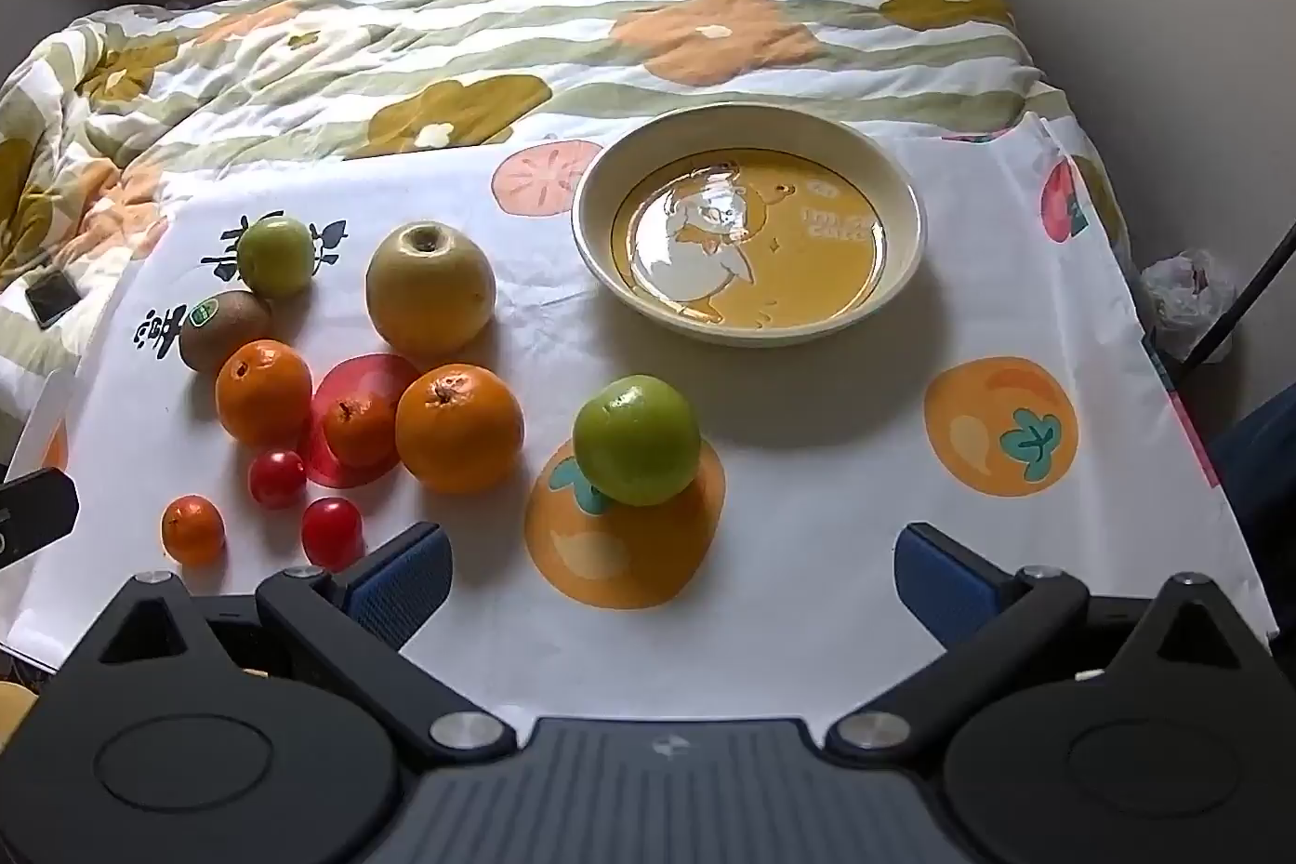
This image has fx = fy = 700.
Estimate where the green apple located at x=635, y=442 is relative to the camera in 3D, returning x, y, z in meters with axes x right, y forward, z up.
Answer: (-0.013, 0.280, -0.031)
